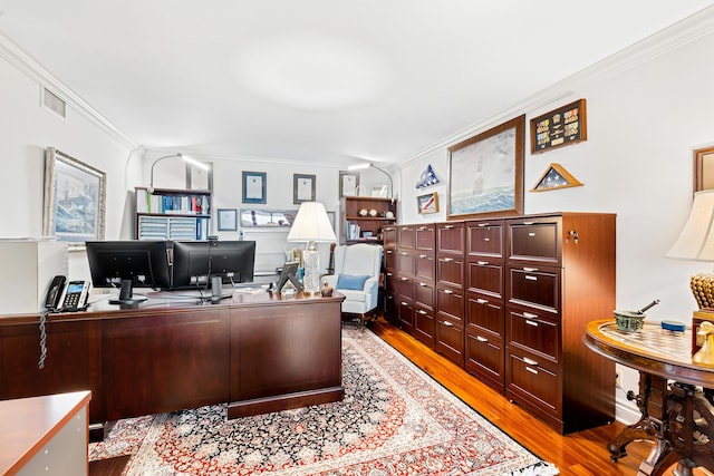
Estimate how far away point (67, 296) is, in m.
2.06
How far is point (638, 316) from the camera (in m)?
1.80
